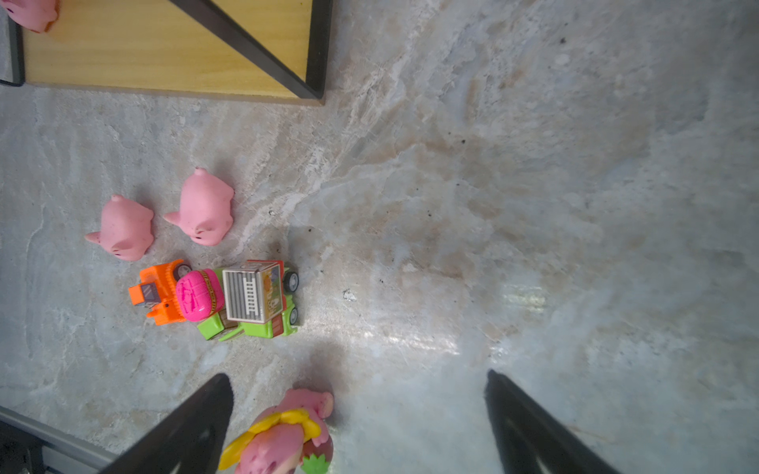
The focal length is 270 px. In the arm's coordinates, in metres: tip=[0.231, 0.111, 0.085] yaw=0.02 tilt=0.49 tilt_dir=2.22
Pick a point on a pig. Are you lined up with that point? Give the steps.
Pig: pixel (201, 218)
Going straight down, the gripper lands at: (393, 313)
Error right in the picture ≈ -0.120 m
Error up in the picture ≈ 0.055 m
Picture right, in the arm's axes = (cos(yaw), sin(yaw)) = (cos(0.02), sin(0.02)) = (1.000, 0.020)
Picture up, in the arm's axes = (-sin(yaw), cos(yaw)) = (-0.020, 1.000)
Move = error right × picture right + error up × picture up = -0.120 × (1.000, 0.020) + 0.055 × (-0.020, 1.000) = (-0.121, 0.053) m
Goal = tip + move = (0.231, 0.111) + (-0.121, 0.053) = (0.110, 0.164) m
Length of the move = √((-0.121)² + 0.053²) = 0.132 m
Lined up (within 0.02 m)? 0.132 ≥ 0.02, so no
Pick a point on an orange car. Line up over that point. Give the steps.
Orange car: pixel (154, 293)
Going straight down, the gripper lands at: (393, 313)
Error right in the picture ≈ -0.165 m
Error up in the picture ≈ 0.005 m
Picture right, in the arm's axes = (cos(yaw), sin(yaw)) = (cos(0.02), sin(0.02)) = (1.000, 0.020)
Picture up, in the arm's axes = (-sin(yaw), cos(yaw)) = (-0.020, 1.000)
Move = error right × picture right + error up × picture up = -0.165 × (1.000, 0.020) + 0.005 × (-0.020, 1.000) = (-0.165, 0.002) m
Goal = tip + move = (0.231, 0.111) + (-0.165, 0.002) = (0.066, 0.113) m
Length of the move = √((-0.165)² + 0.002²) = 0.165 m
Lined up before the move (within 0.02 m)? 0.165 ≥ 0.02, so no
